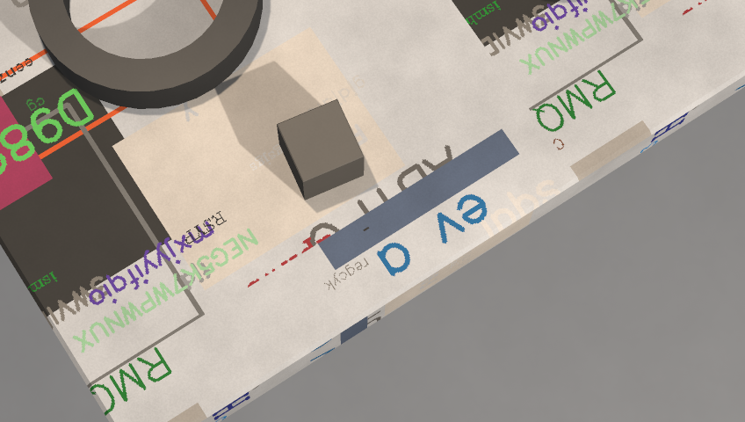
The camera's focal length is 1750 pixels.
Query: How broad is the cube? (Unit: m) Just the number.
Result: 0.032
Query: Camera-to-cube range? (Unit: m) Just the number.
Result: 0.783
